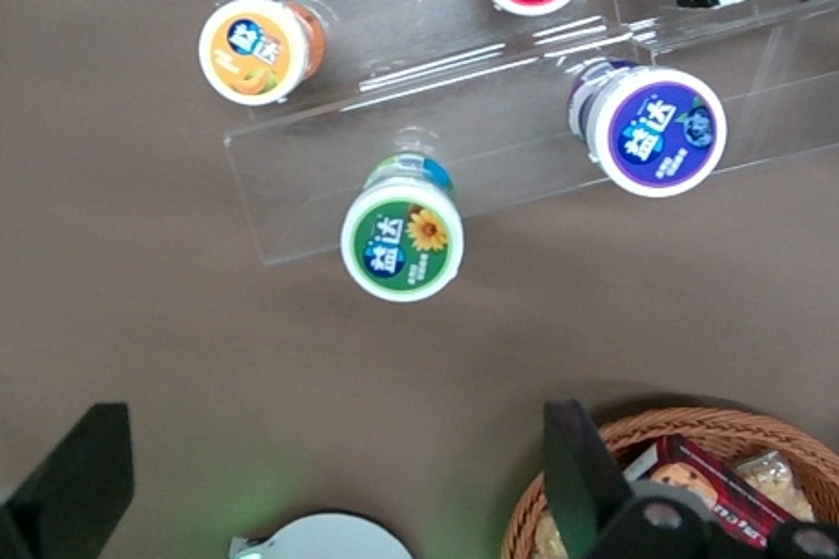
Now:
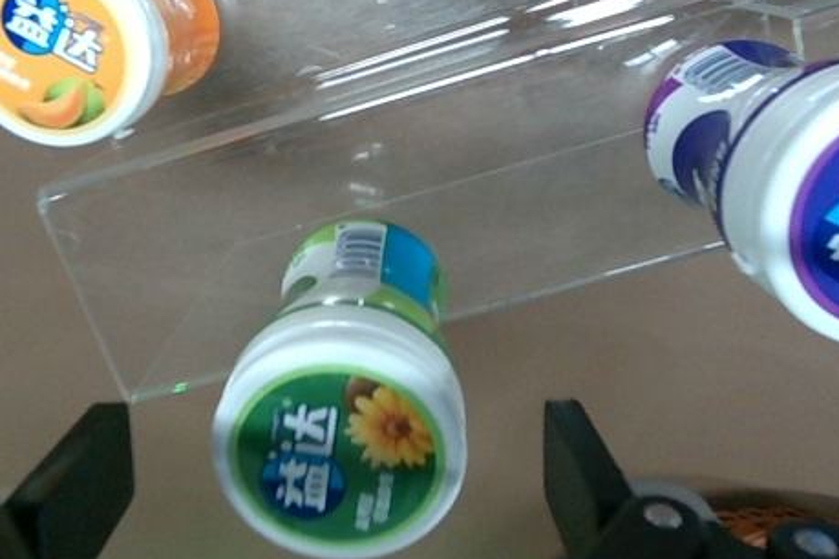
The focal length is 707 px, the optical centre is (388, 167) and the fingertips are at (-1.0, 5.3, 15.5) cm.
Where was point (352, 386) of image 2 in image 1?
[410, 208]
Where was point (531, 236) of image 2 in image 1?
[504, 168]
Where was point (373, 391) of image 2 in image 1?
[420, 211]
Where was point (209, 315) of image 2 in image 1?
[315, 211]
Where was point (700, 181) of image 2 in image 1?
[585, 127]
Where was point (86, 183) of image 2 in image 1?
[253, 130]
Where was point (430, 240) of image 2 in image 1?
[447, 168]
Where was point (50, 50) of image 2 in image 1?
[251, 52]
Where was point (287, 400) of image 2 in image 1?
[380, 215]
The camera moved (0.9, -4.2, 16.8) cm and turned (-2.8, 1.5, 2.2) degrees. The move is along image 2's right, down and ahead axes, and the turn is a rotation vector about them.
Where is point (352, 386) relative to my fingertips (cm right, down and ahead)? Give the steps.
Match in image 1: (410, 208)
Lens distortion: small
Corrected for the turn = (410, 208) rotated by (2.8, -1.5, -2.2) degrees = (392, 173)
Disparity in y = 173 - 386 = -213 px
Pixels from centre = 173 - 167 = 6 px
Depth = (focal length * move down - pixels from centre * move ahead) / disparity = (707 * (-4.2) - 6 * 16.8) / (-213) = (-2969.4 - 100.8) / (-213) = -3070.2 / (-213) = 14.4 cm
Right of the camera = (x - centre x) * depth / focal length = (352 - 388) * 14.4 / 707 = -0.7 cm
Down from the camera = (y - centre y) * depth / focal length = (386 - 167) * 14.4 / 707 = 4.5 cm
Offset = (right, down, depth) - fingertips = (-0.7, 4.5, 14.4) - (-1.0, 5.3, 15.5) = (0.3, -0.8, -1.1) cm
Between the fingers? yes
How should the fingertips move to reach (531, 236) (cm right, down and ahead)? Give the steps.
Match in image 1: (504, 168)
Lens distortion: small
Corrected for the turn = (504, 168) rotated by (2.8, -1.5, -2.2) degrees = (484, 129)
Disparity in y = 129 - 236 = -107 px
Pixels from centre = 129 - 167 = -38 px
Depth = (focal length * move down - pixels from centre * move ahead) / disparity = (707 * (-4.2) - (-38) * 16.8) / (-107) = (-2969.4 - (-638.4)) / (-107) = -2331 / (-107) = 21.8 cm
Right of the camera = (x - centre x) * depth / focal length = (531 - 388) * 21.8 / 707 = 4.4 cm
Down from the camera = (y - centre y) * depth / focal length = (236 - 167) * 21.8 / 707 = 2.1 cm
Offset = (right, down, depth) - fingertips = (4.4, 2.1, 21.8) - (-1.0, 5.3, 15.5) = (5.4, -3.2, 6.3) cm
Between the fingers? no
